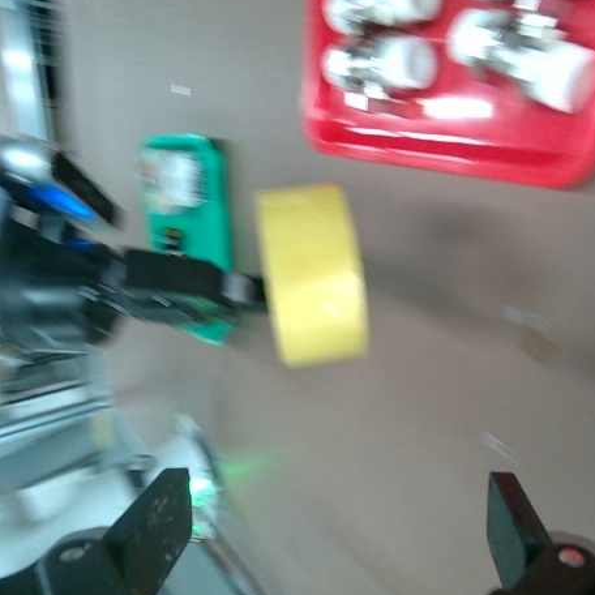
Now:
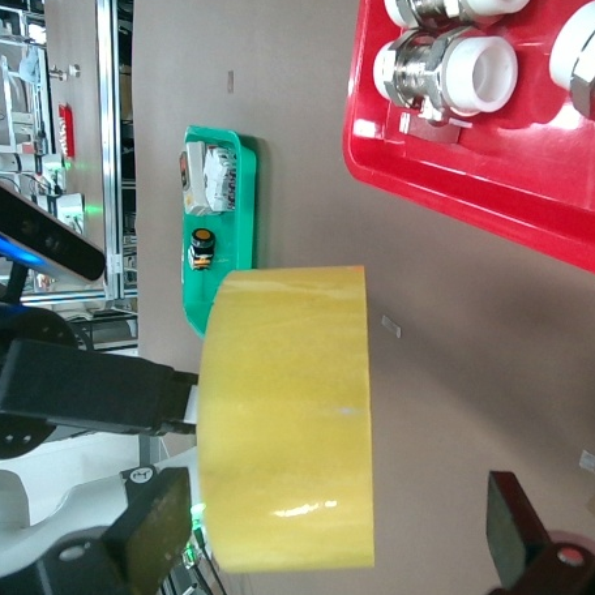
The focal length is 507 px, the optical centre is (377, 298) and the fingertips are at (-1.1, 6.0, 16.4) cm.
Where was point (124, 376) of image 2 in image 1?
[195, 267]
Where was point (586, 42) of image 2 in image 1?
[475, 35]
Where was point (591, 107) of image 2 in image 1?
[482, 74]
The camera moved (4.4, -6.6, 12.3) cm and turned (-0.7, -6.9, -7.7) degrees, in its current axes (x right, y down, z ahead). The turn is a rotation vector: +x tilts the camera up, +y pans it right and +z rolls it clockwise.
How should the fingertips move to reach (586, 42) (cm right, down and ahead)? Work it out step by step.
Match in image 1: (475, 35)
Lens distortion: small
Corrected for the turn = (475, 35) rotated by (0.7, 6.9, 7.7) degrees = (578, 38)
Disparity in x = 578 − 586 = -8 px, too small to triangulate
Estimated depth ≈ 22.1 cm
Right of the camera ≈ 9.2 cm
Down from the camera ≈ -11.3 cm
Offset = (right, down, depth) − fingertips = (9.2, -11.3, 22.1) − (-1.1, 6.0, 16.4) = (10.3, -17.3, 5.7) cm
Between the fingers? no
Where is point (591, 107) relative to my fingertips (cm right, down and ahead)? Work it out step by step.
Match in image 1: (482, 74)
Lens distortion: small
Corrected for the turn = (482, 74) rotated by (0.7, 6.9, 7.7) degrees = (579, 79)
Disparity in y = 79 − 107 = -28 px
Pixels from centre = 79 − 298 = -219 px
Depth = (focal length × move down − pixels from centre × move ahead) / disparity = (507 × (-6.6) − (-219) × 12.3) / (-28) = (-3346.2 − (-2693.7)) / (-28) = -652.5 / (-28) = 23.3 cm
Right of the camera ≈ 10.0 cm
Down from the camera ≈ -8.9 cm
Offset = (right, down, depth) − fingertips = (10.0, -8.9, 23.3) − (-1.1, 6.0, 16.4) = (11.1, -14.9, 6.9) cm
Between the fingers? no
